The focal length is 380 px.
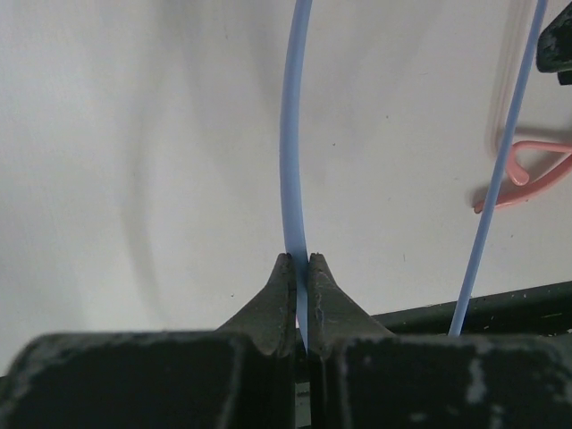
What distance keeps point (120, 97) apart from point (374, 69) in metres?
0.149

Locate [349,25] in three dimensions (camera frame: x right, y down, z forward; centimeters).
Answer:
(3.8, -11.1, 22.3)

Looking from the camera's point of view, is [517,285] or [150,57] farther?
[517,285]

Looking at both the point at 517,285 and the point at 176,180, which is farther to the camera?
the point at 517,285

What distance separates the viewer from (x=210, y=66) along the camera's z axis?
8.74 inches

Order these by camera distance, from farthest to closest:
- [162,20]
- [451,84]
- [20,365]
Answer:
1. [451,84]
2. [162,20]
3. [20,365]

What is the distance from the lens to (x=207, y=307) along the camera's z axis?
0.841 ft

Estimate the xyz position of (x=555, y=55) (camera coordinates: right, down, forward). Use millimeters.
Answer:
(84, -50, 114)

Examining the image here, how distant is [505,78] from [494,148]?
45 millimetres

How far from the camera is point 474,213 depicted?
25.8cm

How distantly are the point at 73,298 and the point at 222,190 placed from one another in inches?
4.54

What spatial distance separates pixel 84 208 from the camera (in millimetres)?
234

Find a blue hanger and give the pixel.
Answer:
(292, 144)

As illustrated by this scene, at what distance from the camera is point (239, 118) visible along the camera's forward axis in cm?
23.0

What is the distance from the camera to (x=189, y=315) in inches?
10.10

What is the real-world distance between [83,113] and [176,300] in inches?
4.91

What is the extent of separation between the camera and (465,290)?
271 mm

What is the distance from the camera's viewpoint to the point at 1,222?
0.762 ft
